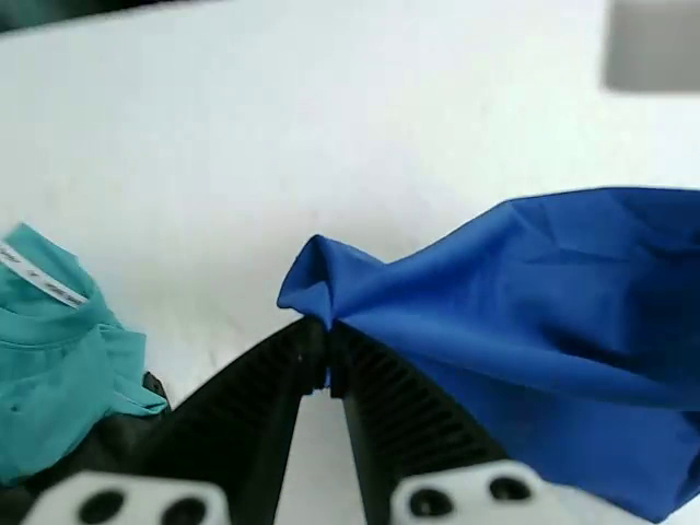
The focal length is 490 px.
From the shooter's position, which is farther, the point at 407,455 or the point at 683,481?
the point at 683,481

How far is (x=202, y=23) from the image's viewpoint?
0.441 metres

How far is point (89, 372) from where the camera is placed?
0.297 m

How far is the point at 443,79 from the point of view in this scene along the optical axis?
0.415 m

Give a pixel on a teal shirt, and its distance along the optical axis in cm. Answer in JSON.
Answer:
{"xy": [56, 327], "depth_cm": 32.7}

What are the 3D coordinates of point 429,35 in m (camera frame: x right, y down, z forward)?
(0.069, -0.196, 0.427)

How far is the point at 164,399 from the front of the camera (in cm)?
33.3

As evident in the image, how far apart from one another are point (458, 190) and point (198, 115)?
0.736 ft

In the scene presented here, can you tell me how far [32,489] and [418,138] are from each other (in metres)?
0.354

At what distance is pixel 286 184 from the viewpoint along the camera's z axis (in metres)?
0.394

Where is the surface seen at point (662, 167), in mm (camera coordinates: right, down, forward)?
(240, -73, 381)

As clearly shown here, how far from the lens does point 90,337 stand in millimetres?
307

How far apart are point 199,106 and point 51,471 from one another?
0.289m

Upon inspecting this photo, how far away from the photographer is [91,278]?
34.8cm

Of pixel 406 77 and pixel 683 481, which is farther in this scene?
pixel 406 77

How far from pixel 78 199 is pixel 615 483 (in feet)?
1.377

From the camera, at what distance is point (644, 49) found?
16.27 inches

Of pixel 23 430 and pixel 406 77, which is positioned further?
pixel 406 77
